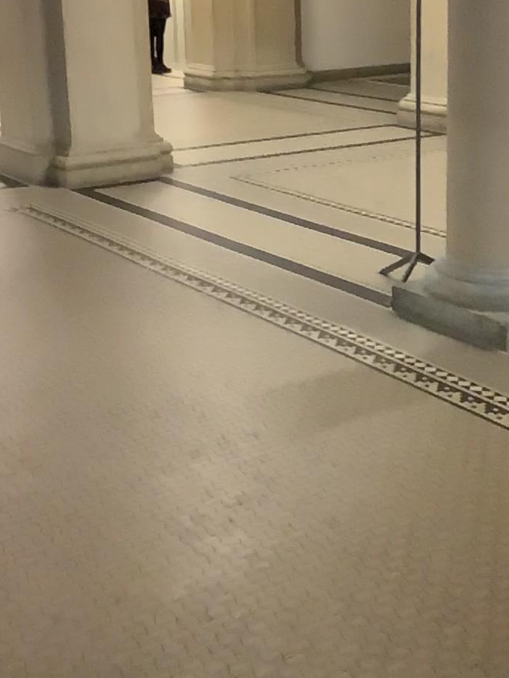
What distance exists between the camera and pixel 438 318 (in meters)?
4.86

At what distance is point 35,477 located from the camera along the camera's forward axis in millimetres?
3667

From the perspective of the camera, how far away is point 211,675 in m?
2.69

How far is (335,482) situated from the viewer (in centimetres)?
357

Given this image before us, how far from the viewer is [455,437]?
3844mm

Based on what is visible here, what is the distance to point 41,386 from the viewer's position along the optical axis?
4378mm

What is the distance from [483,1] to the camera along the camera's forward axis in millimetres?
4562

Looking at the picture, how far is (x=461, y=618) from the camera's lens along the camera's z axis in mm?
2848
